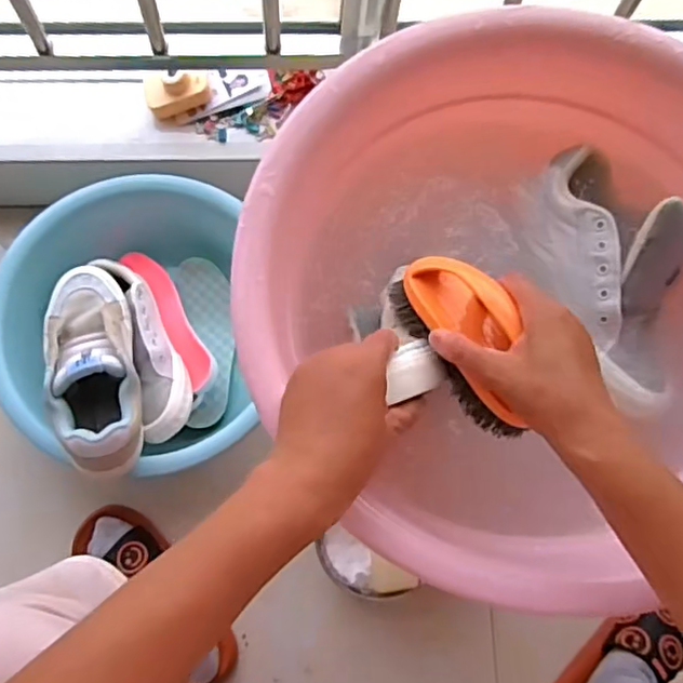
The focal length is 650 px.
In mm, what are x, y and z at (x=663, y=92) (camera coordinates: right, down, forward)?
(264, -204, 558)

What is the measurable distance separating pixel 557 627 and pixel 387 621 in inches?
8.15

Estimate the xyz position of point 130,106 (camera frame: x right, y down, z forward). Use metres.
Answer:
(-0.270, -0.299, 0.834)

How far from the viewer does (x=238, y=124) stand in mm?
841

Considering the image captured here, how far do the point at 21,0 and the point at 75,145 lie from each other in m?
0.211

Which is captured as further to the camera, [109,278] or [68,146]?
[68,146]

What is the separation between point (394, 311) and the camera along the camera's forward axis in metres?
0.482

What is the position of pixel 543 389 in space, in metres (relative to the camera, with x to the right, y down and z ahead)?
(0.118, 0.029, 0.386)

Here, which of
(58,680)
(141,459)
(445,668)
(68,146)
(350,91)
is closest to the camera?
(58,680)

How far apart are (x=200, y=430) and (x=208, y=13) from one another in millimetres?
740

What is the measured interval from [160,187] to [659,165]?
1.879 ft

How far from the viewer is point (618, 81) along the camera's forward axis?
1.849 ft

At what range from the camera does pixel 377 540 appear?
1.365ft

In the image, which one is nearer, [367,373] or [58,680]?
[58,680]

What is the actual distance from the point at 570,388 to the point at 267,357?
0.197 metres

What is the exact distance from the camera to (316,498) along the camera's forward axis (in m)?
0.350

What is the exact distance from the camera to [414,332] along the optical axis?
0.473 metres

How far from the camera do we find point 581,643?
0.782 m

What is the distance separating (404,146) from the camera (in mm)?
569

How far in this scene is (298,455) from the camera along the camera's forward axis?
1.174ft

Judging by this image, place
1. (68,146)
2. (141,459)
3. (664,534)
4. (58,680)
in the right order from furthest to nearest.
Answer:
(68,146) → (141,459) → (664,534) → (58,680)
